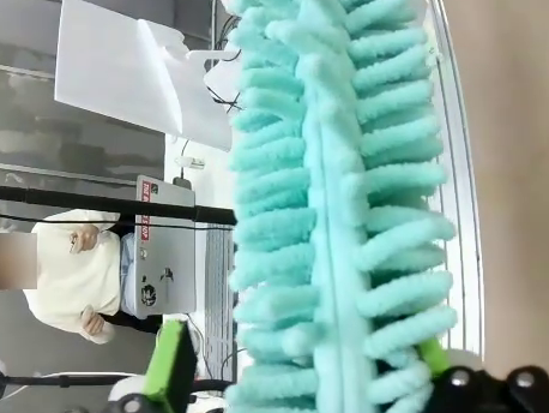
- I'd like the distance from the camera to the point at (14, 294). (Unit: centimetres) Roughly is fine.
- 208 centimetres
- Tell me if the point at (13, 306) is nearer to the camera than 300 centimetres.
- yes
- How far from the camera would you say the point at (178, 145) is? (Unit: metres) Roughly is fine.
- 1.28 metres
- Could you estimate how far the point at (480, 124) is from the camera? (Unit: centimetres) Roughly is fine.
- 49 centimetres
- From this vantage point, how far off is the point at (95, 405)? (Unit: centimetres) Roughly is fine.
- 222 centimetres
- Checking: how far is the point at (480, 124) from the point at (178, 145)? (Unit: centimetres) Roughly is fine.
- 96 centimetres
